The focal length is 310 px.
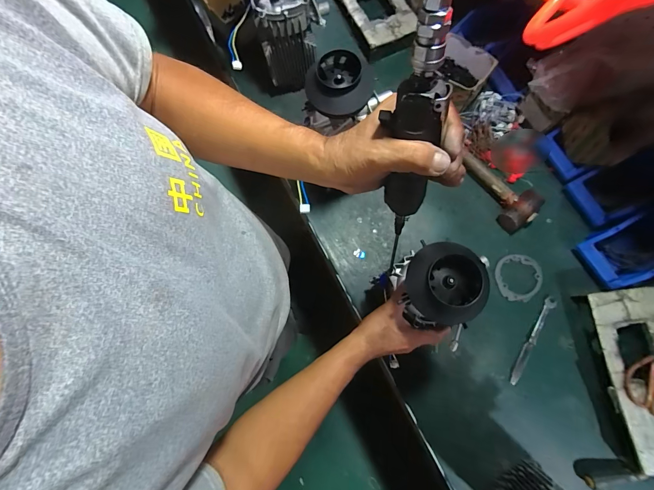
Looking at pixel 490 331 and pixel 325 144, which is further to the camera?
pixel 490 331

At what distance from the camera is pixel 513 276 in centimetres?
70.7

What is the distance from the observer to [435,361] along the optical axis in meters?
0.68

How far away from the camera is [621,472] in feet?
2.00

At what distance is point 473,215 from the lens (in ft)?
2.45

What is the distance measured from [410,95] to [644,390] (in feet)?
2.46

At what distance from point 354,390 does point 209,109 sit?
1.28m

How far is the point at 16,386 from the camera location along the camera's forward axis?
12.4 centimetres

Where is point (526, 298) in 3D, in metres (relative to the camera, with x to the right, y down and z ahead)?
(0.443, 0.118, 0.695)

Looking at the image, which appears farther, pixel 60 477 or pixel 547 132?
pixel 547 132

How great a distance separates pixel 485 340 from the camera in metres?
0.68

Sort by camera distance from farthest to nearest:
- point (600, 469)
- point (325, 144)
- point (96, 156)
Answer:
point (600, 469)
point (325, 144)
point (96, 156)

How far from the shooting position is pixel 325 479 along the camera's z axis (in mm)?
1280

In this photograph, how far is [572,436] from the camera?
0.66 meters

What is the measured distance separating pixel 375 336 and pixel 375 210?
14.62 inches

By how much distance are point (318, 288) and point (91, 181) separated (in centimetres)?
129.8

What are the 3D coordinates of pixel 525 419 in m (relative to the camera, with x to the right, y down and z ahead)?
(0.416, 0.367, 0.658)

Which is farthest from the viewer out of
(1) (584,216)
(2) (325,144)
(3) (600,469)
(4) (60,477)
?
(1) (584,216)

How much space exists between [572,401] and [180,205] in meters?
0.86

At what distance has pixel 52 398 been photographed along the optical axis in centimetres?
13.9

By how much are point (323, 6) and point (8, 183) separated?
0.75 metres

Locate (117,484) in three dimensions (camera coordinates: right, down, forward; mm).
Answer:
(-110, 126, 165)

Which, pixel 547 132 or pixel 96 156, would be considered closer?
pixel 96 156
